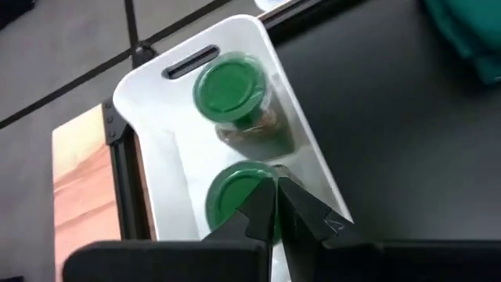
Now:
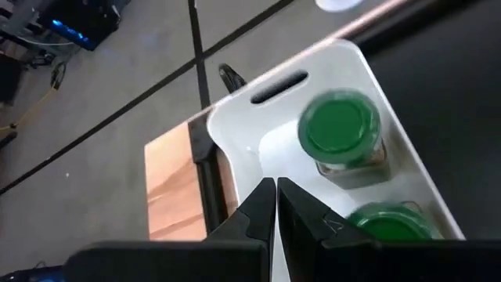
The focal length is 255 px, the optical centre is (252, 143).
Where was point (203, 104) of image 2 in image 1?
hidden
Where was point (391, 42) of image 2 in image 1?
[300, 28]
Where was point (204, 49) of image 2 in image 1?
[141, 39]
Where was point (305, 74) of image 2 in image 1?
[215, 49]
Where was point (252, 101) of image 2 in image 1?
[163, 75]
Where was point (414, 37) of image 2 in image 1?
[320, 24]
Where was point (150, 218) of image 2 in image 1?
[57, 209]
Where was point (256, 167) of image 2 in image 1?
[172, 146]
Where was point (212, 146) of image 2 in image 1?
[126, 125]
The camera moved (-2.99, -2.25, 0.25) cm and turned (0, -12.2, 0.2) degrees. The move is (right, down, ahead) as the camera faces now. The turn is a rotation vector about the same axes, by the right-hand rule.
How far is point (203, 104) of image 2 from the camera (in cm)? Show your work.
In image 1: hidden, so can't triangulate
Depth by eye ≈ 166.5 cm
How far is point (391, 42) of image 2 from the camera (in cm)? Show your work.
In image 1: (300, 28)
Lens distortion: small
Without the rotation = (300, 28) rotated by (0, 12.2, -0.2) degrees = (359, 20)
Shift in x = 359 - 391 = -32 px
Pixels from centre = 359 - 252 = 107 px
Depth = (focal length · move right - pixels from centre · move ahead) / shift = (255 · (-2.99) - 107 · 0.25) / (-32) = (-762.45 - 26.75) / (-32) = -789.2 / (-32) = 24.7 cm
